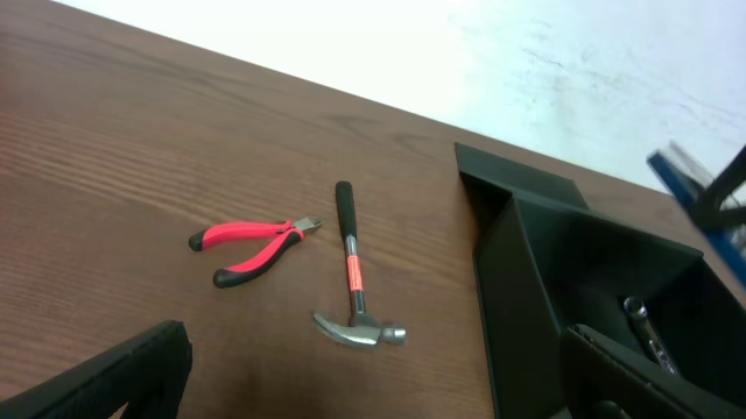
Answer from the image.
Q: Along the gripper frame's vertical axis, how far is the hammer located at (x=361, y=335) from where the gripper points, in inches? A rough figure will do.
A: 5in down
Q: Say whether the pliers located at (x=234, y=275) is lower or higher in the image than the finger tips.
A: Higher
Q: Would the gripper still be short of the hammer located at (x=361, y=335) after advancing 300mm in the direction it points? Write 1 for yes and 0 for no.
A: 0
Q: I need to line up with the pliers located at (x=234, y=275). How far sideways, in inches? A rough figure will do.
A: 4in to the left
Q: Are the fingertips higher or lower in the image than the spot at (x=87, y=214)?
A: Lower
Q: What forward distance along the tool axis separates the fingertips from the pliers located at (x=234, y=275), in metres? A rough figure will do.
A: Approx. 0.15m
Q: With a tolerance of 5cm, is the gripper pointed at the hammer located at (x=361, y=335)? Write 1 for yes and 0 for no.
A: 0
